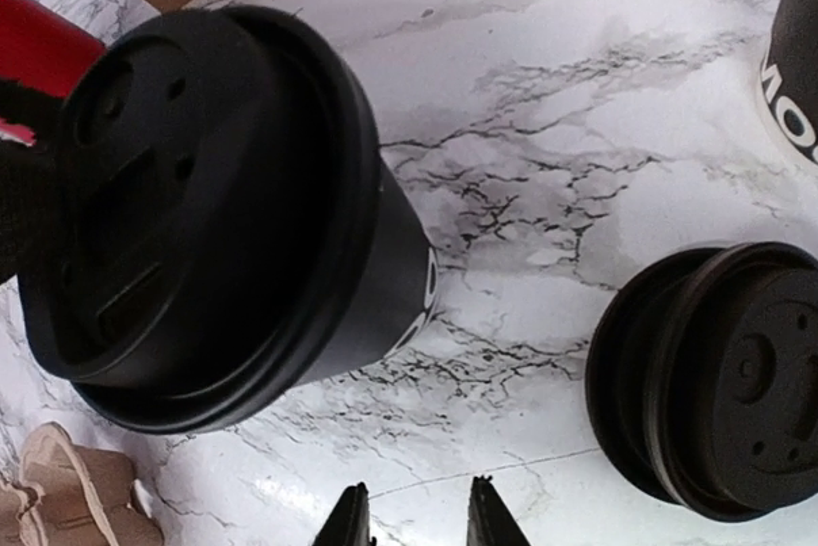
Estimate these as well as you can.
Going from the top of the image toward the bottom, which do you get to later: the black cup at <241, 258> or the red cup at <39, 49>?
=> the black cup
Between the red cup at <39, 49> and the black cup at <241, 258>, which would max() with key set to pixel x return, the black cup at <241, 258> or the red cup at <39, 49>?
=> the black cup
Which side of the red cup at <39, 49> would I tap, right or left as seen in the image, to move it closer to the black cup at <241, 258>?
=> left
